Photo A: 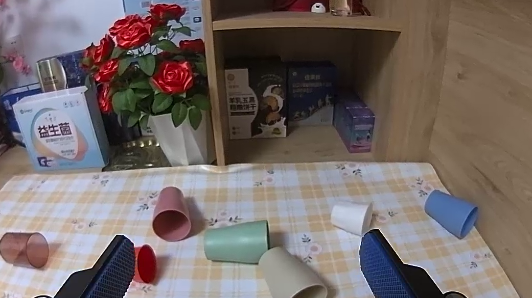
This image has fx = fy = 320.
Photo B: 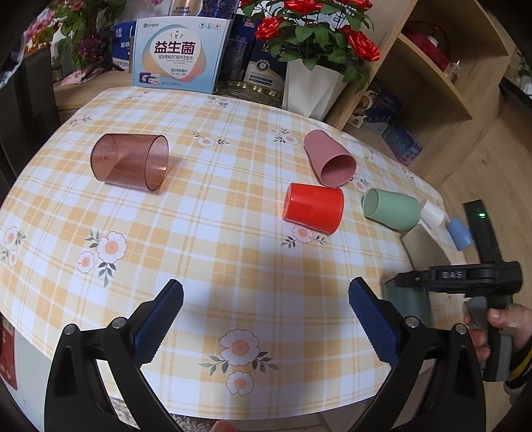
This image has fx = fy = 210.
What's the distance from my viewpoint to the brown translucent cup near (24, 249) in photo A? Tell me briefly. 45.9 cm or so.
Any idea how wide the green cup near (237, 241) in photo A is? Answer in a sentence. I'd estimate 6.6 cm.
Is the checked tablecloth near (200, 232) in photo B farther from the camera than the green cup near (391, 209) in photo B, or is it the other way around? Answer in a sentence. The farther one is the green cup.
